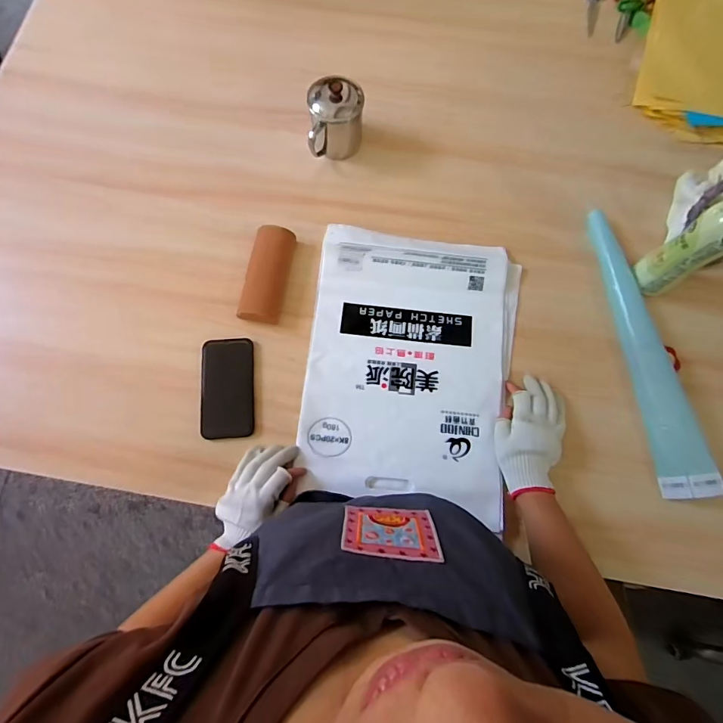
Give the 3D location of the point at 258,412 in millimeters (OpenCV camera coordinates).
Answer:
(-154, 76, 633)

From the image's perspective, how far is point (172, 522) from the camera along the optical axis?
1332 mm

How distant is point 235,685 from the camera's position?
0.223 m

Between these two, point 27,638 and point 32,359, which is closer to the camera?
point 32,359

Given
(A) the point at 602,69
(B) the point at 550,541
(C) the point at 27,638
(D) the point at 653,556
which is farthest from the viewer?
(C) the point at 27,638

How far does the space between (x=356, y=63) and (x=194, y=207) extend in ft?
1.336

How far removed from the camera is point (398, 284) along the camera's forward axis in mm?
681

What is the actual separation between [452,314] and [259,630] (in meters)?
0.524

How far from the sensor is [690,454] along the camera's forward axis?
585mm

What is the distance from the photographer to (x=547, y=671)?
0.259 metres

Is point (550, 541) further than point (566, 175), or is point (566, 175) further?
point (566, 175)

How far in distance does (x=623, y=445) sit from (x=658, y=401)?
0.082m

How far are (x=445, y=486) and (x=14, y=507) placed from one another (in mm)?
1426

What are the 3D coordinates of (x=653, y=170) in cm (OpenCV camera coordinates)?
(53.5, -34.9, 77.7)

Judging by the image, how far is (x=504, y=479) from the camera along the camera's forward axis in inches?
23.27

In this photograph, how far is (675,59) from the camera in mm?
804

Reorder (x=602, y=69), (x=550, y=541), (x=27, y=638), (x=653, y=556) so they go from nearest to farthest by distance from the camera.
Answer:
(x=550, y=541)
(x=653, y=556)
(x=602, y=69)
(x=27, y=638)

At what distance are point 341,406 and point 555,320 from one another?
0.372 metres

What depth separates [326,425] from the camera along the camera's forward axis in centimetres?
62.6

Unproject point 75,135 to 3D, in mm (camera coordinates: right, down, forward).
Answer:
(-510, -402, 756)

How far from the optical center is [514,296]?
2.228 ft

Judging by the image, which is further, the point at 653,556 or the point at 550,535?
the point at 653,556

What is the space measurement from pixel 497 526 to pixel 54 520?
1380 millimetres
